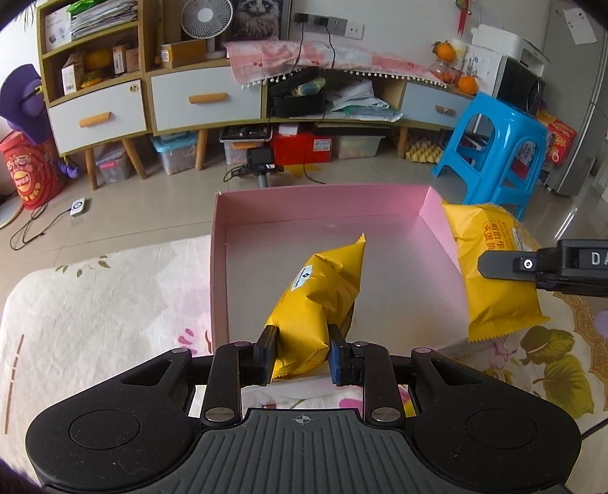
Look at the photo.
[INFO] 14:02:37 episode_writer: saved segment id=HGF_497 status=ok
What's the z-distance of point (512, 299) from the camera?
Answer: 141mm
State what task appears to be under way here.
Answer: The gripper seems to be moving a yellow packet into or out of an open pink box.
Next: the floral cloth near (95, 315) or the pink box near (433, 207), which is closer to the camera?
Answer: The floral cloth
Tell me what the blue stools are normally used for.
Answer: They are normally used for sitting on.
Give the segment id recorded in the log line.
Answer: HGF_497
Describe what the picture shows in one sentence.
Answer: A black gripper holds a yellow packet over an open pink box on a floral-covered table, with another gripper and yellow packet at the right and cabinets, a fan and blue stools in the background.
